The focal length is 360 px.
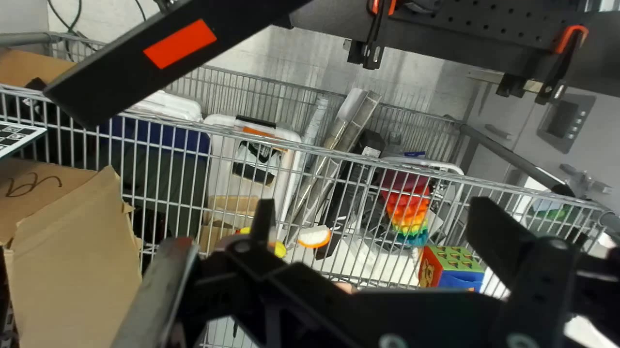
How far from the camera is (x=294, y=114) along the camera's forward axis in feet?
3.966

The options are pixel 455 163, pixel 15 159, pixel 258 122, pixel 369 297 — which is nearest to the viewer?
pixel 369 297

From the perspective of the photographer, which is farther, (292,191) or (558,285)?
(292,191)

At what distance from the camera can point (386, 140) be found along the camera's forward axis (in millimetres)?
1236

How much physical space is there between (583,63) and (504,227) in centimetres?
52.6

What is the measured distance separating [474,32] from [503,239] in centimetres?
44.3

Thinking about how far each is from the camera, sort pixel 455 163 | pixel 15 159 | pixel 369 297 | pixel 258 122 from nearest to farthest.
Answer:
1. pixel 369 297
2. pixel 15 159
3. pixel 258 122
4. pixel 455 163

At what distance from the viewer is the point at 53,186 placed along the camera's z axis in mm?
535

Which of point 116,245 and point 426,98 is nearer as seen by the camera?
point 116,245

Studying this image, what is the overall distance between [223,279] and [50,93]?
17.9 centimetres

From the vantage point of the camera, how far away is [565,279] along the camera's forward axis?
0.092m

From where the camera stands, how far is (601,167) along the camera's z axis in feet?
2.353

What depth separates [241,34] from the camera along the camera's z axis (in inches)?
7.92

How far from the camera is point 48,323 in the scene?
1.617ft

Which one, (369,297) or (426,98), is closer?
(369,297)

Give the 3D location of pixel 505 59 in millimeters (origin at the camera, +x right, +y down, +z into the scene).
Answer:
(280, -166, 510)

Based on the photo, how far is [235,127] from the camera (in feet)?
3.275

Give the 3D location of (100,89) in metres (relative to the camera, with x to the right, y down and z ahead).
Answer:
(-0.124, -0.051, 0.211)

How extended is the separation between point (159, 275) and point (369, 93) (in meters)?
1.080

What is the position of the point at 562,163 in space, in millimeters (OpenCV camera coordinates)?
(578, -27, 815)

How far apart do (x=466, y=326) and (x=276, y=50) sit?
3.958ft

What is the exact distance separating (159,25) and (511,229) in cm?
19.5

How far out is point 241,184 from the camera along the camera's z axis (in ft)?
3.537
